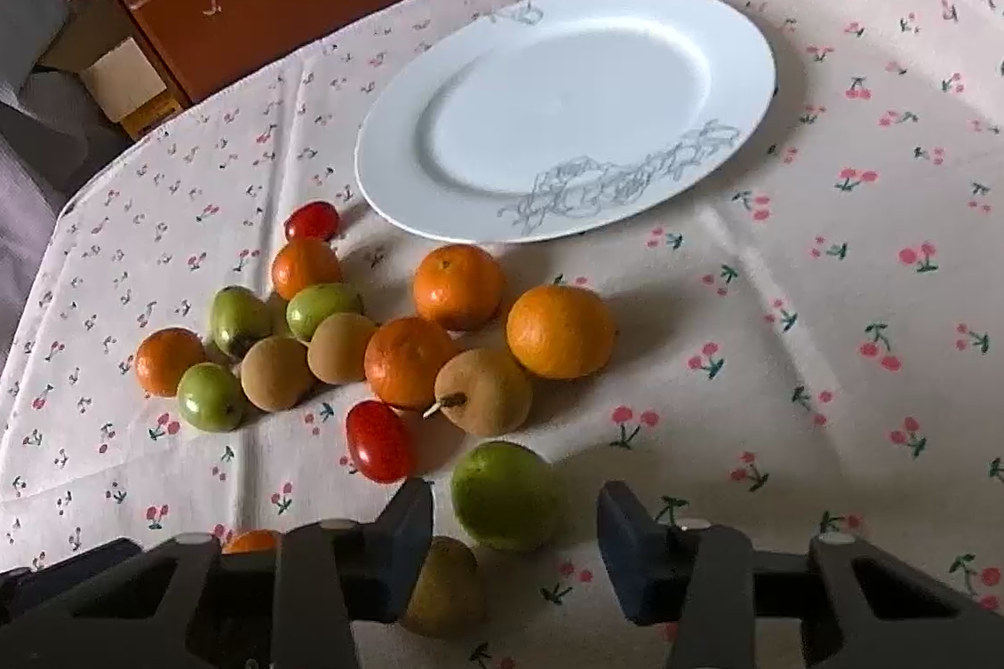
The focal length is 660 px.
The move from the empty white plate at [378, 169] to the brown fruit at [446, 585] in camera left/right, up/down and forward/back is 4.7 cm to the right, 14.5 cm down and 14.0 cm back.
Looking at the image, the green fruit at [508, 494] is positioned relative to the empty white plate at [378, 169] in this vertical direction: down.
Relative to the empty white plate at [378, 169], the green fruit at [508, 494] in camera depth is closer.
